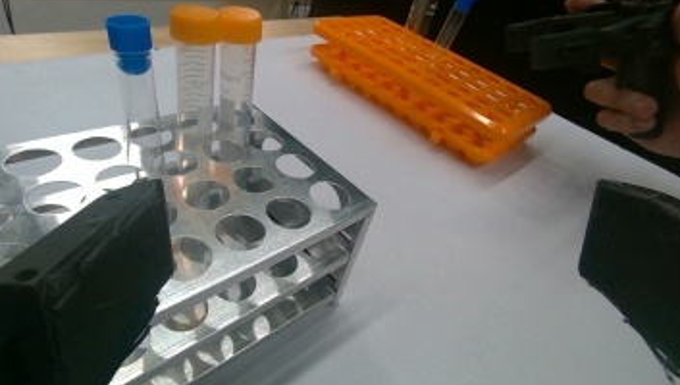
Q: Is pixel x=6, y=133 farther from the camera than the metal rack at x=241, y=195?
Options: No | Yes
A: Yes
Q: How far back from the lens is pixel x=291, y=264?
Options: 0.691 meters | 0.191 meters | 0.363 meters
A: 0.191 meters
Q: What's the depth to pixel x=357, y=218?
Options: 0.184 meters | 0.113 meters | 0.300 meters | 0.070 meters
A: 0.184 meters
